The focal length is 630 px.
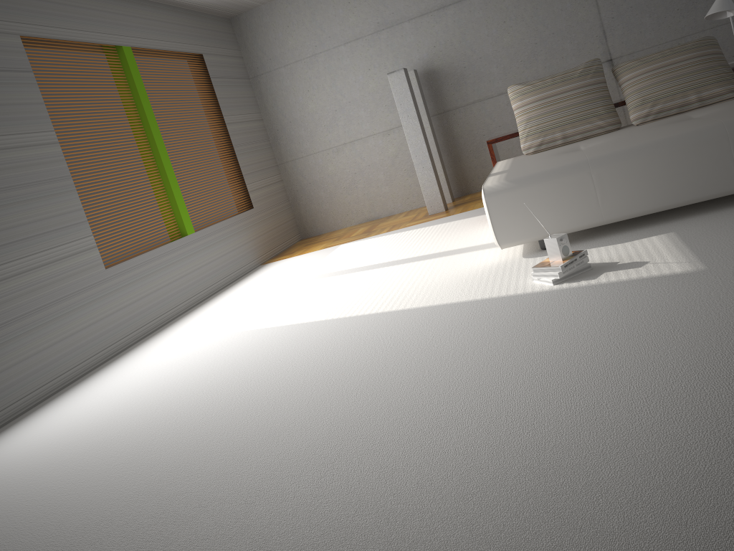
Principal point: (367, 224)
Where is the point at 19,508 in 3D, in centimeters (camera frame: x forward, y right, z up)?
(263, -144, -118)

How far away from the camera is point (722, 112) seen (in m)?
4.07

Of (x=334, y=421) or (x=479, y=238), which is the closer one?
(x=334, y=421)

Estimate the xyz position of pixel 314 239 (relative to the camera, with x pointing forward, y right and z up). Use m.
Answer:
(8.42, -0.70, -0.20)

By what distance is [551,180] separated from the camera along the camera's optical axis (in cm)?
398

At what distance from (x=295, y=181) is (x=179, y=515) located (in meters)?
6.78

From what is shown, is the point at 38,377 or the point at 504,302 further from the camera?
the point at 38,377

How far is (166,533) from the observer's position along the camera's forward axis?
2.06 metres

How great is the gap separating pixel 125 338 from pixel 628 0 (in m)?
6.39

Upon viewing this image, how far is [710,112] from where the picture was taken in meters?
4.38

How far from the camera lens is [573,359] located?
241 cm

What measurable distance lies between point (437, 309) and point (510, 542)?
2083 mm

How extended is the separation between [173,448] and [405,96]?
5171 mm

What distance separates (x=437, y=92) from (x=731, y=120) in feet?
15.1

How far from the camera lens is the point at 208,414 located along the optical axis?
305 centimetres

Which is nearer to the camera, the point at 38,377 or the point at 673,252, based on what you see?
the point at 673,252

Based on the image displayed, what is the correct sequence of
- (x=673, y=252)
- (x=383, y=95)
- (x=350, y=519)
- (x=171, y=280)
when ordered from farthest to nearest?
1. (x=383, y=95)
2. (x=171, y=280)
3. (x=673, y=252)
4. (x=350, y=519)

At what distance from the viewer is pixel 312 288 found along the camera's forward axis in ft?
17.3

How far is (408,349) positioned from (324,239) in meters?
5.17

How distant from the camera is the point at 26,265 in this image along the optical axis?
4.44 metres

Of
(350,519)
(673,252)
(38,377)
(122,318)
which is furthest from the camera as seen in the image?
(122,318)

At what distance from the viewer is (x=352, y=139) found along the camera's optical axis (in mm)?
8406

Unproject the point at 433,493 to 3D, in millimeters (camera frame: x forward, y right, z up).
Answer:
(1819, 190, -772)
